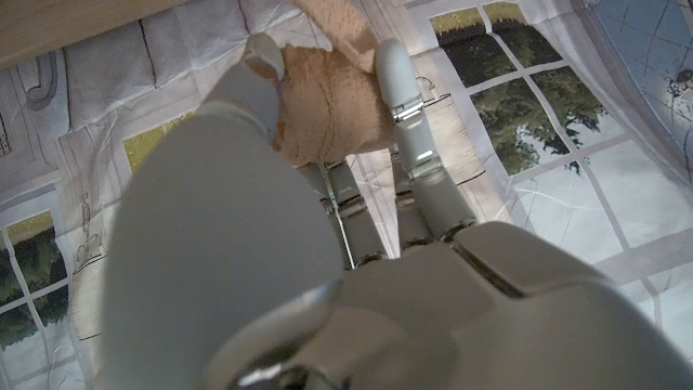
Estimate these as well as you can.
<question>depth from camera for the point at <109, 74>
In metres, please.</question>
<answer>It's roughly 0.436 m from the lens.</answer>
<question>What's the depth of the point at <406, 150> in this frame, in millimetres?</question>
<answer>I'd estimate 107 mm.</answer>
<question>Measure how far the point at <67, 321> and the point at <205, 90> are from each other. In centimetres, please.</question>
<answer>Somewhere around 43.8 cm.</answer>
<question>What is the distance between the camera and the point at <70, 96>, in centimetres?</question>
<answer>44.3 cm or so.</answer>
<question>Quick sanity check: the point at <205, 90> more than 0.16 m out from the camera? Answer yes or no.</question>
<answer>Yes</answer>
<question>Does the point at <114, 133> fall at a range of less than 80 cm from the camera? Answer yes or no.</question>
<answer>Yes</answer>
